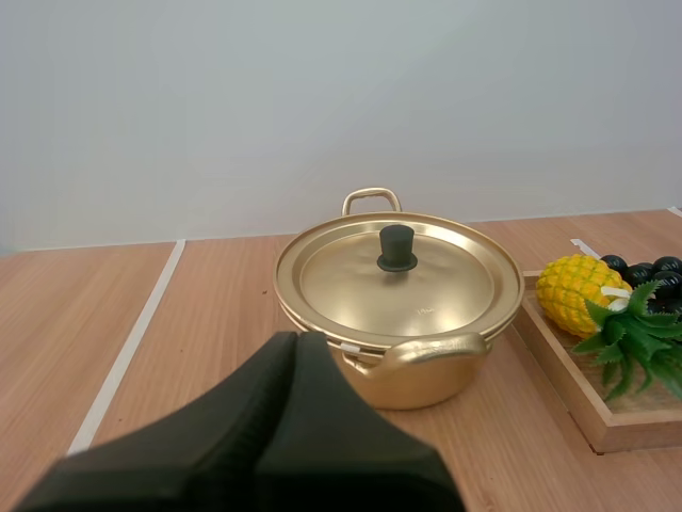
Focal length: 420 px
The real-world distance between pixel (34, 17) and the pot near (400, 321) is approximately 0.413 m.
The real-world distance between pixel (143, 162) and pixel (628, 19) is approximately 0.514 m.
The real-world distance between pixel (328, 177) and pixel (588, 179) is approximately 0.312 m.
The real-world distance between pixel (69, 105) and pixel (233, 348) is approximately 0.296 m.
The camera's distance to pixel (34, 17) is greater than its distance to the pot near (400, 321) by 0.119 m.
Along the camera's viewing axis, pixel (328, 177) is 0.465 m out.
